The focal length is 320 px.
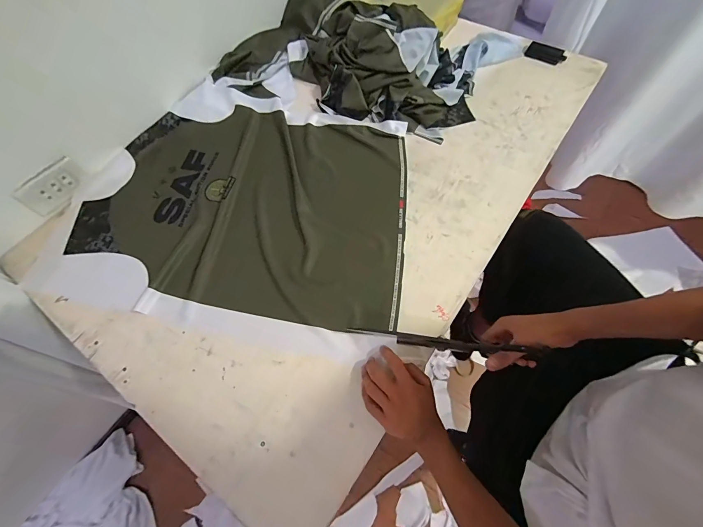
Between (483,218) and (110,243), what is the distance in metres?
0.74

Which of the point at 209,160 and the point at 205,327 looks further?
the point at 209,160

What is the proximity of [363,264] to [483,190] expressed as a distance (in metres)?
0.29

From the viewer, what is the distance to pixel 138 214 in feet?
2.23

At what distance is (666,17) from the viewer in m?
0.94

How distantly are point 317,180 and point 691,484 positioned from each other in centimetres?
64.5

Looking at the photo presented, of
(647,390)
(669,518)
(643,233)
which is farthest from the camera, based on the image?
(643,233)

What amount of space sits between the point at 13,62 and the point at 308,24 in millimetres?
643

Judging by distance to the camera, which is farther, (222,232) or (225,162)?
(225,162)

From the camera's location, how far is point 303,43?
85.8cm

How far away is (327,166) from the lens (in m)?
0.70

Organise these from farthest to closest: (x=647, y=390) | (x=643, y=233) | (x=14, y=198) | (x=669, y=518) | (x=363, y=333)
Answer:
(x=643, y=233), (x=14, y=198), (x=363, y=333), (x=647, y=390), (x=669, y=518)

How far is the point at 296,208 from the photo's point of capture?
25.76 inches

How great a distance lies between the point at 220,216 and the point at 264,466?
45.6cm

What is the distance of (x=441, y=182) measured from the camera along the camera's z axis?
67.5 cm

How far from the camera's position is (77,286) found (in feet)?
2.00

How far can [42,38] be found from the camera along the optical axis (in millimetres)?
552

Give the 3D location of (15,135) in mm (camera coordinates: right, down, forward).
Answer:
(-613, -233, 592)

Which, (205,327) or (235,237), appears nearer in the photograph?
(205,327)

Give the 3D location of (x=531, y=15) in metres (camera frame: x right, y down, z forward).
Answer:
(1.154, -1.588, 2.077)

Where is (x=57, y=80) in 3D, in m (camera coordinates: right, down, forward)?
(-0.538, -0.334, 0.593)

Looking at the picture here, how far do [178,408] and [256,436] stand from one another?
0.445ft

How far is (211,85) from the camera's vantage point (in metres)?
0.79
